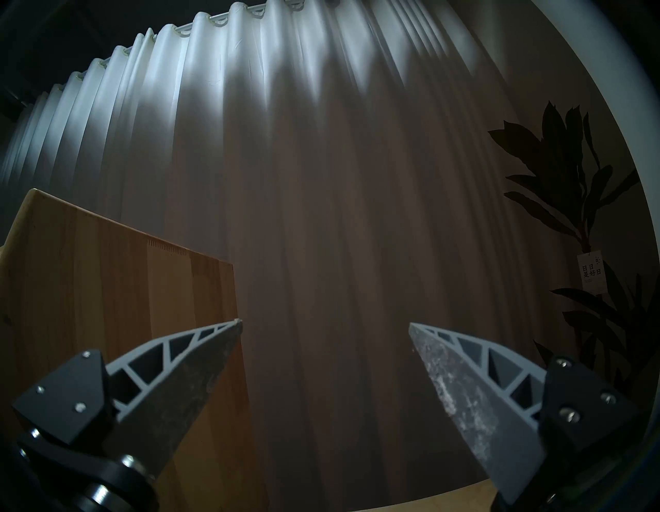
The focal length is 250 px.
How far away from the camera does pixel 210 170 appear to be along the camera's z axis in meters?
0.99

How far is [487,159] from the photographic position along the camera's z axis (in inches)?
36.26

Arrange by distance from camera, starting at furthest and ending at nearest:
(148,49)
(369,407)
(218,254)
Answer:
1. (148,49)
2. (218,254)
3. (369,407)

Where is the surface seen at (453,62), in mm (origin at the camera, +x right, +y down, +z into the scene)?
(593, -888, 1013)

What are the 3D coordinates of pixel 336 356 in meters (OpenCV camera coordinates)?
(0.032, 0.335, 0.806)

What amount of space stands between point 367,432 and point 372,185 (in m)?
0.85

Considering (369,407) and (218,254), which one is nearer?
(369,407)

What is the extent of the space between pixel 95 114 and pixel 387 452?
77.67 inches

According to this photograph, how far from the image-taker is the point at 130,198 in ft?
3.14

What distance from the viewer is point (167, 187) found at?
3.175ft

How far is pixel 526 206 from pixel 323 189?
666mm

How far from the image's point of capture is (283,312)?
2.791ft

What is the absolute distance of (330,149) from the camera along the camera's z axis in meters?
0.97

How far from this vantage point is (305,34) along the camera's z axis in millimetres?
1134

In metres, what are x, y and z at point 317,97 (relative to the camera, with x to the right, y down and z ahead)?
(-0.037, -0.670, 1.029)

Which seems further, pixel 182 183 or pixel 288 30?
pixel 288 30

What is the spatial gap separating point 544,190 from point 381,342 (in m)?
0.68

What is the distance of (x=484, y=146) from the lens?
0.93 metres

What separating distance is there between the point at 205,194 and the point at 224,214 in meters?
0.13

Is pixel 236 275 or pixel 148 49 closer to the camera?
pixel 236 275

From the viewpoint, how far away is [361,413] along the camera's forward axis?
76.6 centimetres

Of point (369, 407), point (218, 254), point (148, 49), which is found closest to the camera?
point (369, 407)

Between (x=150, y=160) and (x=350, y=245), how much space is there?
0.94 metres
